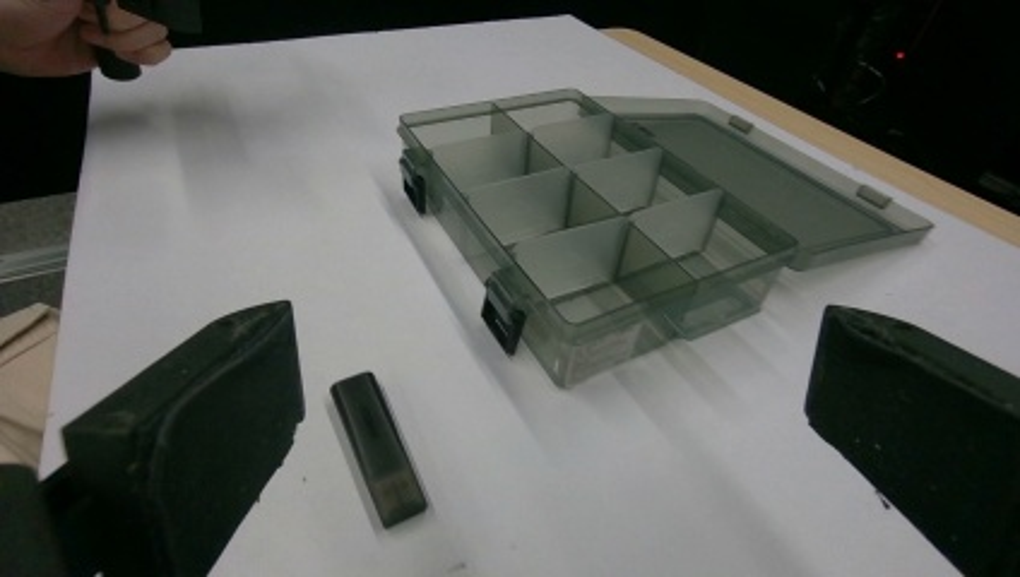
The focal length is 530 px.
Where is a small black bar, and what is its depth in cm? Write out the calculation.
Pixel: (376, 445)
Edge pixels: (358, 456), (400, 440)
Size in pixels = sqrt((400 - 358)^2 + (456 - 440)^2) = 45 px
Real size ≈ 1.6 cm
Distance from the camera = focal length * real size / size in pixels = 530 * 1.6 / 45 = 18.8 cm
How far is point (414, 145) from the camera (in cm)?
29.8
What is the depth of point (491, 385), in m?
0.224
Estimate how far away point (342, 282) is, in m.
0.266
